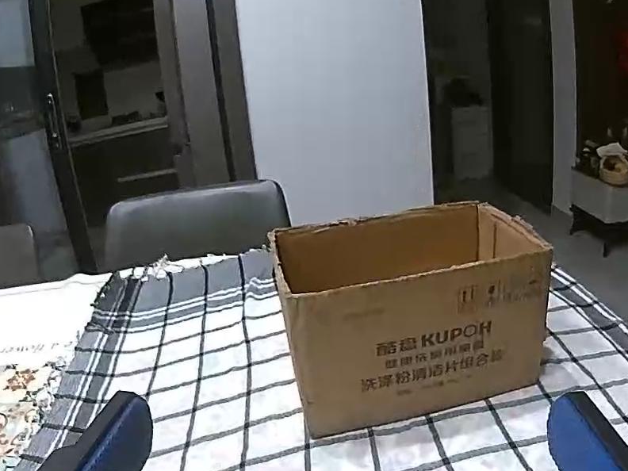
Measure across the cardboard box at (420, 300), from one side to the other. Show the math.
Physical size ≈ 20.7 cm
Edge pixels: (402, 211), (443, 409)
Size in pixels = √((443 - 402)² + (409 - 211)²) = 202 px
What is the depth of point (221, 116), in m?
1.56
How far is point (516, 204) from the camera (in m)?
3.22
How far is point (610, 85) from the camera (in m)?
2.34
